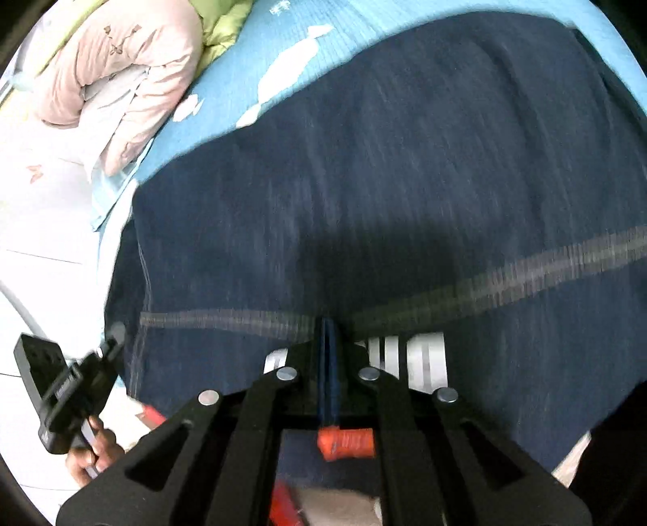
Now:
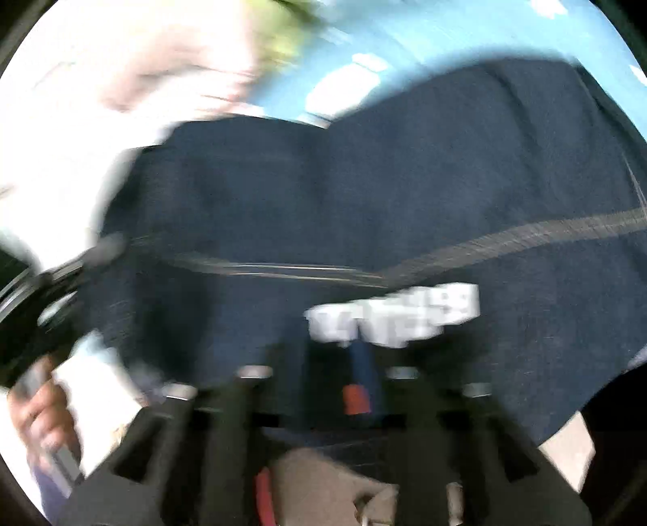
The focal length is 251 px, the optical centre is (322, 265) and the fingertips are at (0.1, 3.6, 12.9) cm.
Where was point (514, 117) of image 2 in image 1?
[503, 98]
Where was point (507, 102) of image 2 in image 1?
[493, 74]
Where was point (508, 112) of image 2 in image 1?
[495, 90]
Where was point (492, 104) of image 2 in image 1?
[472, 76]
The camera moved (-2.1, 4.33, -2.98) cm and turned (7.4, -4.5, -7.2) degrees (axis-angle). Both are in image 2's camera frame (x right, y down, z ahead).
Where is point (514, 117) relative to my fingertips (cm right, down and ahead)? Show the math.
Same point in image 1: (503, 98)
Lens distortion: too large to triangulate
Estimated depth ≈ 14.1 cm
Right of the camera ≈ 16.8 cm
Down from the camera ≈ -12.9 cm
From the fingertips = (right, down, depth) − fingertips = (16.8, -12.9, 14.1) − (0.1, 3.6, 12.9) = (16.7, -16.5, 1.2) cm
Between the fingers? no
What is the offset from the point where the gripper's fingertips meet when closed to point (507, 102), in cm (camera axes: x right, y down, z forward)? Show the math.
Same point in image 1: (493, 74)
Lens distortion: too large to triangulate
Estimated depth ≈ 14.7 cm
Right of the camera ≈ 17.2 cm
Down from the camera ≈ -15.3 cm
From the fingertips = (right, down, depth) − fingertips = (17.2, -15.3, 14.7) − (0.1, 3.6, 12.9) = (17.1, -18.9, 1.8) cm
Between the fingers? no
